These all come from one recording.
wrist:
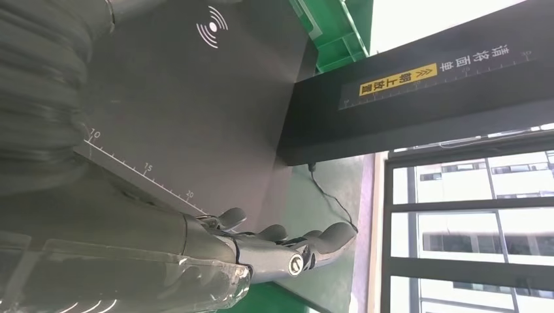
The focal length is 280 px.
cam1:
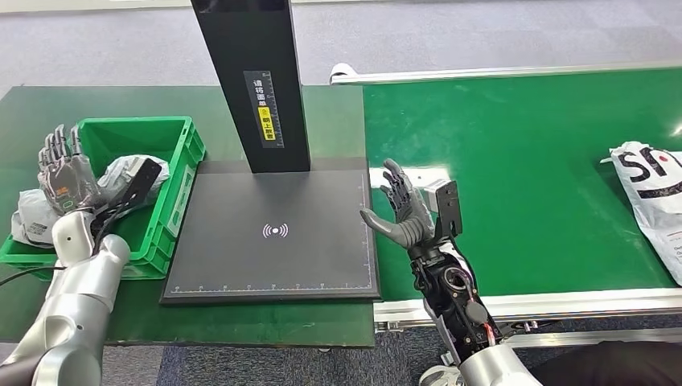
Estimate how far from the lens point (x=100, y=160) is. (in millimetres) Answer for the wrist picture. Roughly 217 millimetres.
